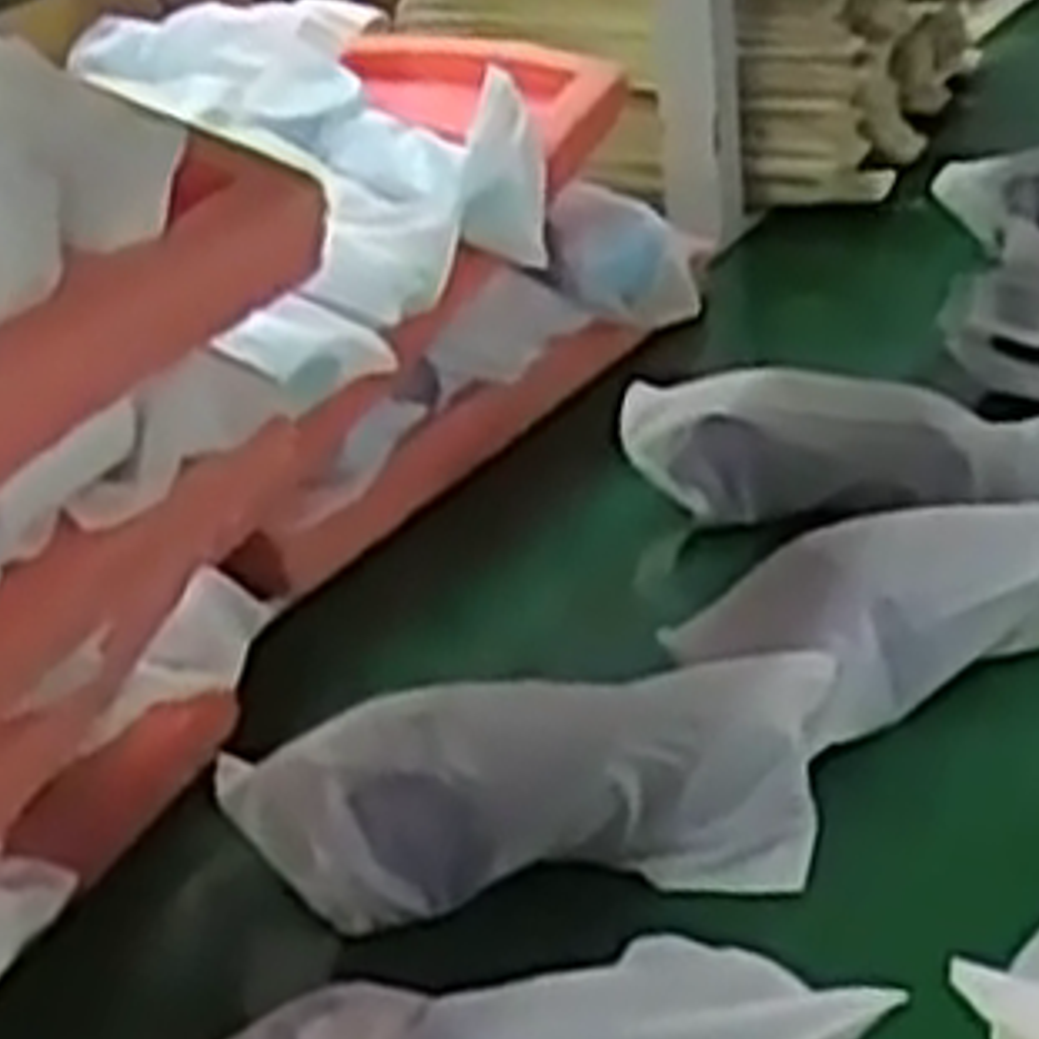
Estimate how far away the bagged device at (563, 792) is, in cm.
73.2
